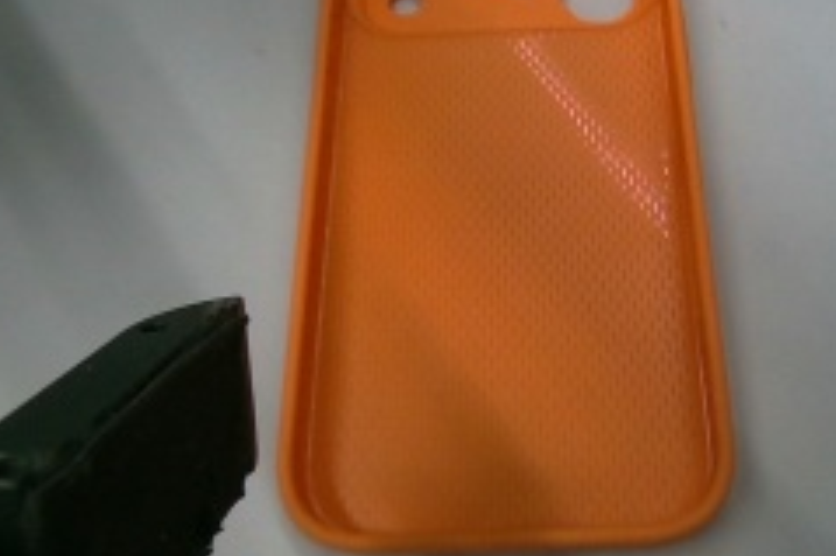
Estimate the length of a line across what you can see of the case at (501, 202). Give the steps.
Actual size ~ 8.0 cm
Endpoints: (302, 202), (701, 202)
Size in pixels = 701 - 302 = 399 px
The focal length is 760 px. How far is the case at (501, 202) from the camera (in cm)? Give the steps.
Depth = focal length * actual size / size in pixels = 760 * 8.0 / 399 = 15.2 cm
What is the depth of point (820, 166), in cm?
15.8
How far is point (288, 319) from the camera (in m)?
0.149
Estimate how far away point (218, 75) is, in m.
0.174
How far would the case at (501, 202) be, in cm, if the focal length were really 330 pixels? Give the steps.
Depth = focal length * actual size / size in pixels = 330 * 8.0 / 399 = 6.6 cm
